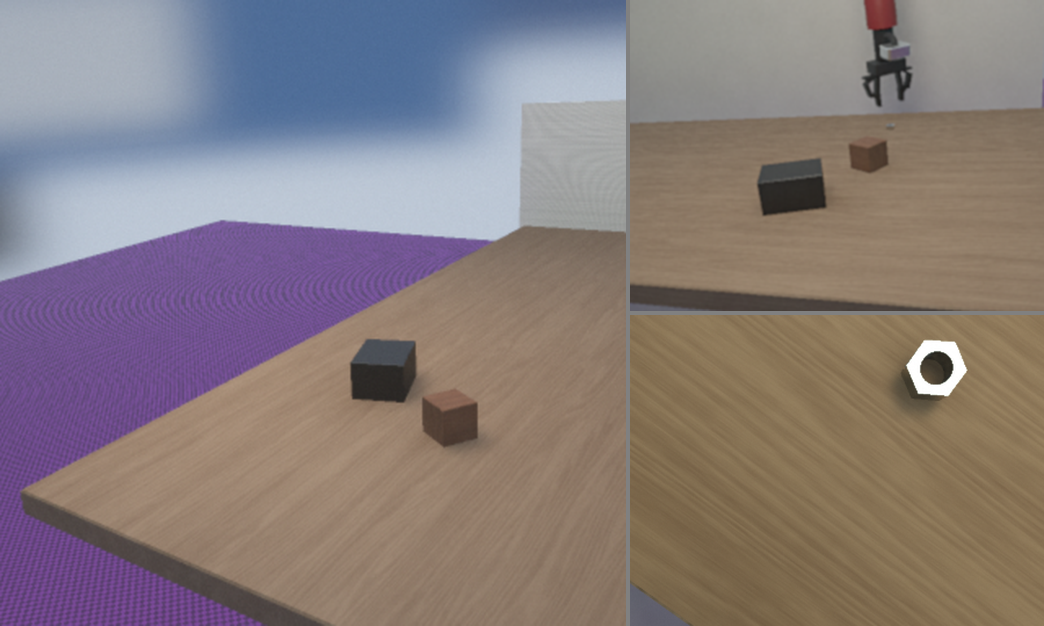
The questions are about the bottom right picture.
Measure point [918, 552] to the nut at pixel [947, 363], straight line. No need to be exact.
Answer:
6cm.
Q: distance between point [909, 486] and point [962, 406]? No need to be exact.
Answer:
3cm.
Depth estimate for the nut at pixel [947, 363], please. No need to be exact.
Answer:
13cm.
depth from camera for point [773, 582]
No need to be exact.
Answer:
13cm.
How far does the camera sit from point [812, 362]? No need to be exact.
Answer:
13cm.
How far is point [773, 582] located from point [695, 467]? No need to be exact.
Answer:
5cm.
